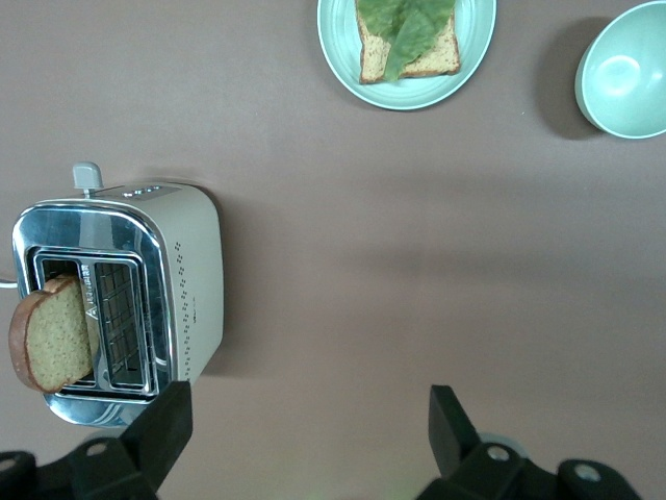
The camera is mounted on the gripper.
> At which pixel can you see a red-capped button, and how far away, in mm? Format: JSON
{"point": null, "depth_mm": null}
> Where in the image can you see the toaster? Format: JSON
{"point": [119, 291]}
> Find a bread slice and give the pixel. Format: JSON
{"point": [49, 333]}
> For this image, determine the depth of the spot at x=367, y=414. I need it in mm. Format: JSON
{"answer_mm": 622}
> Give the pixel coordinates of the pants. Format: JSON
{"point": null}
